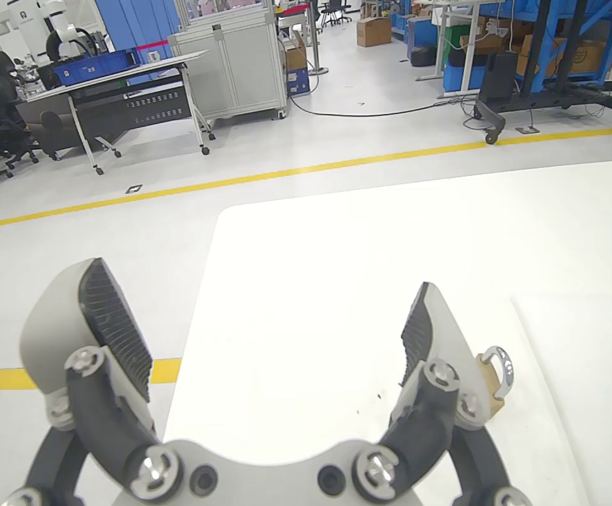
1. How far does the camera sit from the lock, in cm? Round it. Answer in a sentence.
That's 25 cm.
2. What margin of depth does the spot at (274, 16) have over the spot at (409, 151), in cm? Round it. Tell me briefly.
by 38 cm
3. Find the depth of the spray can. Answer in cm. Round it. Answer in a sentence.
I can't answer that: there isn't a spray can in the photo.
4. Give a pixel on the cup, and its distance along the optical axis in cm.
I'd need a view that shows the cup, and this one doesn't.
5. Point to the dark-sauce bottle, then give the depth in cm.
This image doesn't seem to have a dark-sauce bottle in it.
